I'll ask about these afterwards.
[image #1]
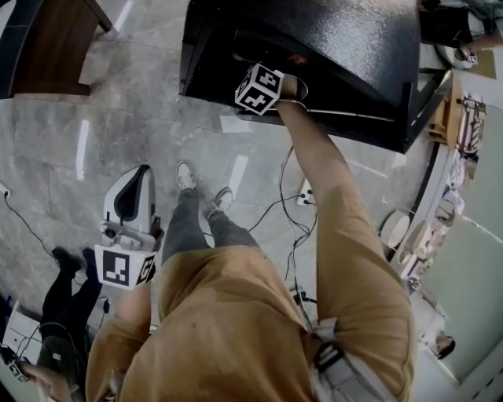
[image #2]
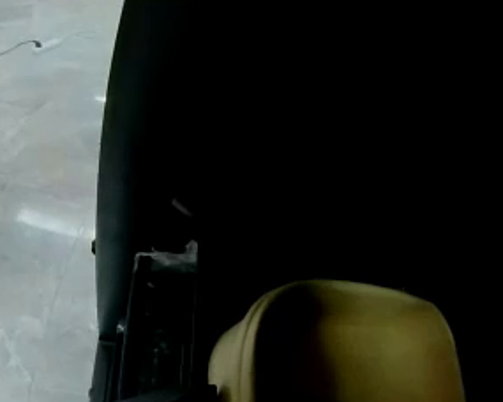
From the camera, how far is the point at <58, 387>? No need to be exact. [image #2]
approximately 20 in
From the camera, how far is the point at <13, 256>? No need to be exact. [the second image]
approximately 25 in
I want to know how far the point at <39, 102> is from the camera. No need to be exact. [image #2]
approximately 40 in
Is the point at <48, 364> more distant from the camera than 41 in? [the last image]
no
